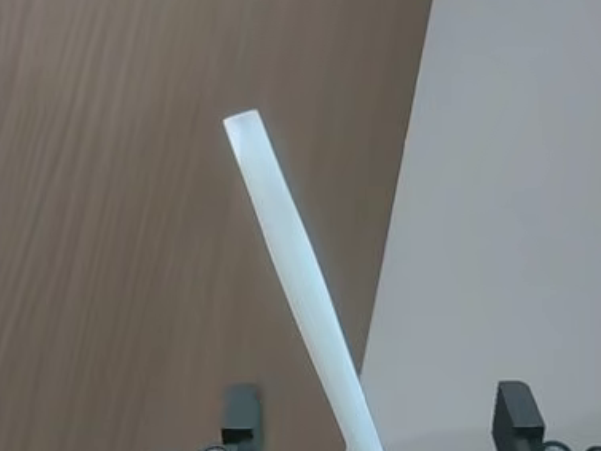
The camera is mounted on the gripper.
closer to camera (the spot at (x=70, y=166) vs the spot at (x=180, y=322)):
spot at (x=70, y=166)
the spot at (x=70, y=166) to the spot at (x=180, y=322) straight line (cm):
13.5
the spot at (x=313, y=74) range from camera (cm):
51.7
more distant: the spot at (x=243, y=352) or the spot at (x=501, y=270):
spot at (x=501, y=270)
the spot at (x=238, y=279) depth from viewpoint (cm):
47.3
true distance the spot at (x=243, y=352) to the spot at (x=238, y=279) (cm):
6.2
lens-to-spot at (x=383, y=150) distance (cm):
64.9
